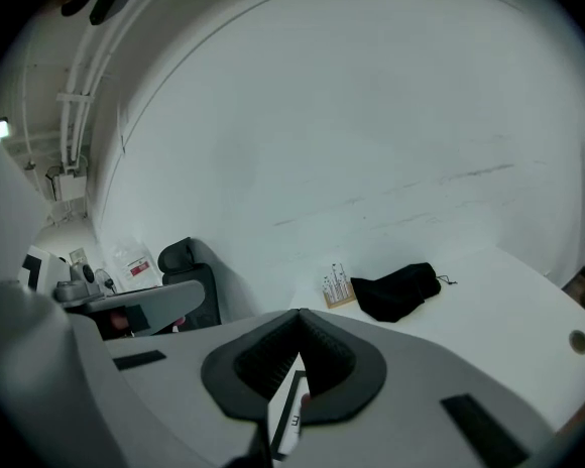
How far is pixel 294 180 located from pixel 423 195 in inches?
17.78

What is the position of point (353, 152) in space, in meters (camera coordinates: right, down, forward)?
(0.196, -0.265, 0.441)

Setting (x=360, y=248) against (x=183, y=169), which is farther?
(x=183, y=169)

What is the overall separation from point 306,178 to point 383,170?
0.262m

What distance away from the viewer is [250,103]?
1.573 feet

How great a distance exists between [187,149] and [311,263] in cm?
81.2

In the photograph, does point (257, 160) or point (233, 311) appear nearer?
point (257, 160)

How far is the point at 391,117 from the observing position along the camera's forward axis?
36.4 cm

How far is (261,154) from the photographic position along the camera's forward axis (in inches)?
21.01

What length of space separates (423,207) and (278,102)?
62.6 centimetres

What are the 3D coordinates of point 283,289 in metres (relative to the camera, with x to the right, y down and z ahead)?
(-0.040, 0.256, 0.676)

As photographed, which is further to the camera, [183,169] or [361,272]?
[183,169]

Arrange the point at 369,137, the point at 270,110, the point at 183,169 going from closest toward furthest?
the point at 369,137 < the point at 270,110 < the point at 183,169

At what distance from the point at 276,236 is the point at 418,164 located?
57.4cm

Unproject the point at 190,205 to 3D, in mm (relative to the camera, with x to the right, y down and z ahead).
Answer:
(-539, -152, 720)

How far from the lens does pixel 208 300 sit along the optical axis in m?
0.687

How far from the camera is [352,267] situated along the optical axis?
54.6cm

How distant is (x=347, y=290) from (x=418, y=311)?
9.22 inches

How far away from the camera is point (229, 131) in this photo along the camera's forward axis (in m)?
0.540

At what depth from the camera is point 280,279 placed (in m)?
0.666

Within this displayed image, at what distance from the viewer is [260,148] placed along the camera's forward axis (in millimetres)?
528

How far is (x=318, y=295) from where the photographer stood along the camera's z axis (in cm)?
59.0

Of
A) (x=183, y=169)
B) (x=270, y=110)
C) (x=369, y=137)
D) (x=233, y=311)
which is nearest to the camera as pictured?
(x=369, y=137)
